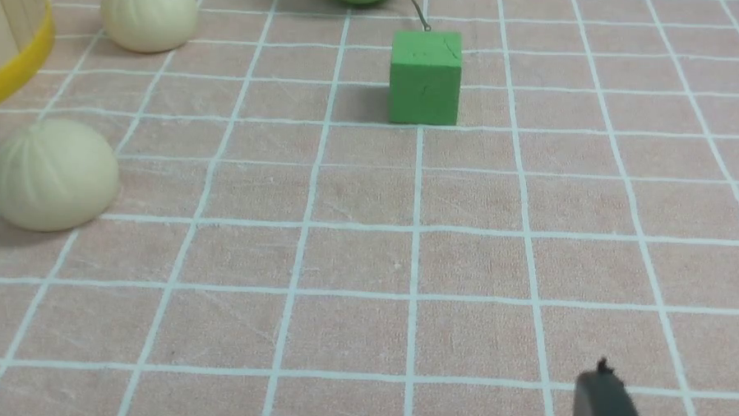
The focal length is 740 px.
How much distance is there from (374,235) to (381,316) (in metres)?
0.046

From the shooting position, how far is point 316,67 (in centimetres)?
42.8

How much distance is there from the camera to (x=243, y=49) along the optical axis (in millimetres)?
444

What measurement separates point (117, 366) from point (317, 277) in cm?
8.4

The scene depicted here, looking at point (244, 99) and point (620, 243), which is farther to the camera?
point (244, 99)

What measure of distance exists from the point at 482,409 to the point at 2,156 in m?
0.220

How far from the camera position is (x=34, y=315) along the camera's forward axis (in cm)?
29.2

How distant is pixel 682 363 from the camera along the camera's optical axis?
0.270 meters

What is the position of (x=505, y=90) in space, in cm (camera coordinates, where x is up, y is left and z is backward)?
(6.3, -7.4, -40.8)

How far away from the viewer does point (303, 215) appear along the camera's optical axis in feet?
1.096

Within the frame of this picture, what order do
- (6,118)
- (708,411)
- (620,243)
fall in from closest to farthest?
(708,411), (620,243), (6,118)

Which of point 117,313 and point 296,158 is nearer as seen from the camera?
point 117,313

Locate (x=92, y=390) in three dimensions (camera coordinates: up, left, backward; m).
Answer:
(-0.066, 0.099, -0.266)

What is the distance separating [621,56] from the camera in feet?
1.418

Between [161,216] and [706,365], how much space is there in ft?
0.761

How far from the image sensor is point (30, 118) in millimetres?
392

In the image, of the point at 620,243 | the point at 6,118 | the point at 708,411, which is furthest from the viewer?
the point at 6,118

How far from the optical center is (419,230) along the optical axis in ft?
1.068

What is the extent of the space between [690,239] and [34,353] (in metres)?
0.269

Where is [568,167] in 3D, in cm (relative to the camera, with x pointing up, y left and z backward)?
(1.9, -9.5, -35.7)

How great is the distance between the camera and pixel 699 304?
11.47 inches

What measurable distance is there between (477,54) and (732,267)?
0.193 m
